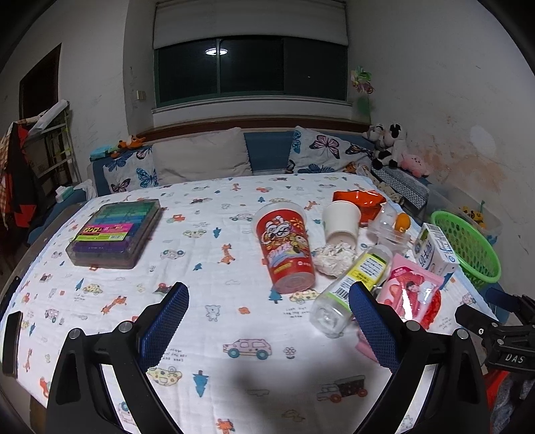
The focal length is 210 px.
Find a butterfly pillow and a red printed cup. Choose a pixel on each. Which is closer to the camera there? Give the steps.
Butterfly pillow: at (314, 151), depth ~ 122.7 cm
Red printed cup: at (277, 223), depth ~ 28.8 cm
Compare the depths: 28.8 < 122.7
Answer: red printed cup
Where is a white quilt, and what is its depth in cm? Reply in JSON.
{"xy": [212, 392], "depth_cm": 15.8}
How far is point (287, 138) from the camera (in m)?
1.282
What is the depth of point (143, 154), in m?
1.112
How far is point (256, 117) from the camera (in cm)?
148.0
